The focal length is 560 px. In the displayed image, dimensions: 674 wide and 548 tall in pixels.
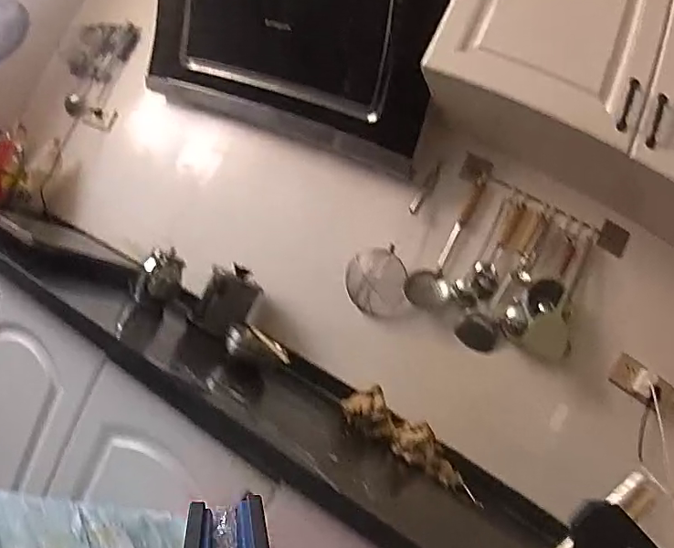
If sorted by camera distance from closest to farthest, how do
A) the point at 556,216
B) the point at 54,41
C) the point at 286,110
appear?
the point at 556,216 < the point at 286,110 < the point at 54,41

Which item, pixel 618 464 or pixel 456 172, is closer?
pixel 618 464

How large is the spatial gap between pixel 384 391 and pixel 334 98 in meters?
0.720

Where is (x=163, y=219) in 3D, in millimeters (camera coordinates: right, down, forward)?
(-496, -168, 1592)

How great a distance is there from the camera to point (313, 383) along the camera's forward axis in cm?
135.0

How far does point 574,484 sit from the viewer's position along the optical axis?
1.137 m

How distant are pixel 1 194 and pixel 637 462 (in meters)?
1.910

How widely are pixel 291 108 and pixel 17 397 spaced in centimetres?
96.6

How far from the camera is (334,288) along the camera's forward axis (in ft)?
4.572

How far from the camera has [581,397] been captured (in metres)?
1.173

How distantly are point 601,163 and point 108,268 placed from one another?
44.95 inches

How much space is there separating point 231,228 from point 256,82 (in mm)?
411

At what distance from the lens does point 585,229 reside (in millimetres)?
1243

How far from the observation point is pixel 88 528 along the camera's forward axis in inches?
23.42

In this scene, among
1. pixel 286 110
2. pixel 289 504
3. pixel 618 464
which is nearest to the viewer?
pixel 289 504

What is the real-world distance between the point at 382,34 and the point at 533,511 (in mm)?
1115

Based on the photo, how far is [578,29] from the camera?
3.327ft

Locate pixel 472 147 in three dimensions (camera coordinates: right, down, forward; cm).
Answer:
(34.3, -32.0, 136.0)

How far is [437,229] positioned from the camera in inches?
52.99

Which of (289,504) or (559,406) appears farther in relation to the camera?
(559,406)

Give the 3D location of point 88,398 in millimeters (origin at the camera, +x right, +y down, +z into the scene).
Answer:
(-439, 214, 911)

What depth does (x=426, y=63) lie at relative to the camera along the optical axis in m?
1.095

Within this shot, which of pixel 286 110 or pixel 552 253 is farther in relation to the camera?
pixel 286 110
